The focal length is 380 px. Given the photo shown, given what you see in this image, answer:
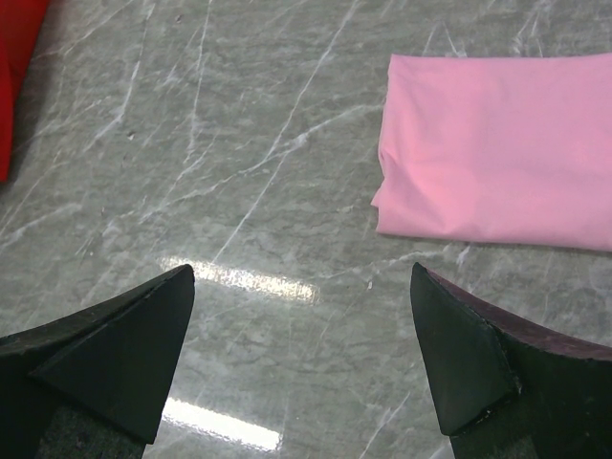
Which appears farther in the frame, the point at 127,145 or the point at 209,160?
the point at 127,145

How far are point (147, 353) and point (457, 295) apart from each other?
3.58 inches

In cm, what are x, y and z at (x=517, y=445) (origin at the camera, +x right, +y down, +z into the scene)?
(4.1, 4.3, 7.4)

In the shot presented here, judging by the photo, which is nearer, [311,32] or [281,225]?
[281,225]

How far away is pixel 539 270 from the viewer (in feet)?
1.10

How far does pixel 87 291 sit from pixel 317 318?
272 millimetres

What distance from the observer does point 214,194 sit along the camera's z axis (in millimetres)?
435

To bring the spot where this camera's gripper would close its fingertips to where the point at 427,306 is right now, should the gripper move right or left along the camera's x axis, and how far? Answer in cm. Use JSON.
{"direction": "right", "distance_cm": 4.4}

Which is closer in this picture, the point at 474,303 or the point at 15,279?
the point at 474,303

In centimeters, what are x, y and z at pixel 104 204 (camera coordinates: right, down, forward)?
(-25.9, -2.9, 46.3)

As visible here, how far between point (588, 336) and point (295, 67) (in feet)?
1.38

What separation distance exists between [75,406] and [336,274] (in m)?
0.31

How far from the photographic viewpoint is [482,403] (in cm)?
8.4

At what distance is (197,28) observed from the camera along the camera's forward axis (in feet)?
1.75

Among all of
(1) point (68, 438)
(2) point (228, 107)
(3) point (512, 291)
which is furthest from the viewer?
(2) point (228, 107)

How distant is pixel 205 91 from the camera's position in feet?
1.60

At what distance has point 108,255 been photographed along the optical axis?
0.44m

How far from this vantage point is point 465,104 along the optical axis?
382mm

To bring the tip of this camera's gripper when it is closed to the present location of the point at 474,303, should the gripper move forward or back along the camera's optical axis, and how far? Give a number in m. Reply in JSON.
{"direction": "back", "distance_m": 0.047}

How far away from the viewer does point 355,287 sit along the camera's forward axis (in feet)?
1.20

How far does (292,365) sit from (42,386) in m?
0.30

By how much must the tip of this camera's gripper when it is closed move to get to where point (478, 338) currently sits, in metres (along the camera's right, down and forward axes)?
(0.044, 0.007, -0.062)

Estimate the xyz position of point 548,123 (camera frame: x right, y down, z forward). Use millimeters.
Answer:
(226, -100, 358)

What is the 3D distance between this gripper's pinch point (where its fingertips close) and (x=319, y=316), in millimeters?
226

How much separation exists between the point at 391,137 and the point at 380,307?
173mm

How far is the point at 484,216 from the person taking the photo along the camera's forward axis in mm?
337

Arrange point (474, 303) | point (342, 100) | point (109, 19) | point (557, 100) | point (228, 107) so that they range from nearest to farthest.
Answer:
1. point (474, 303)
2. point (557, 100)
3. point (342, 100)
4. point (228, 107)
5. point (109, 19)
